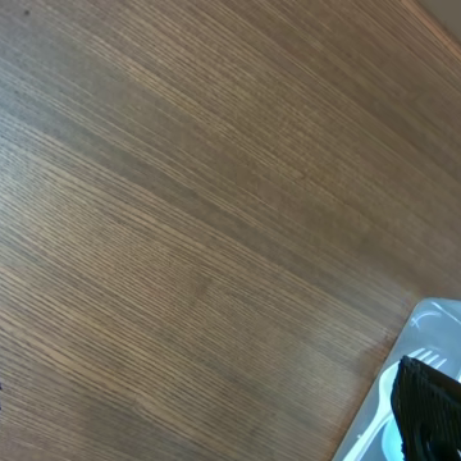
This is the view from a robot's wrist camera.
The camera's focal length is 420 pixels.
Is moving up or moving down in the wrist cam view what aims the gripper at the white fork?
down
Determine the axial distance between the fingertips and the white fork. Give it in centimetres.
14.7
What lateral offset separates the white fork from the gripper's fingertips (centimetres)? Use signs: + is left.
-13.5
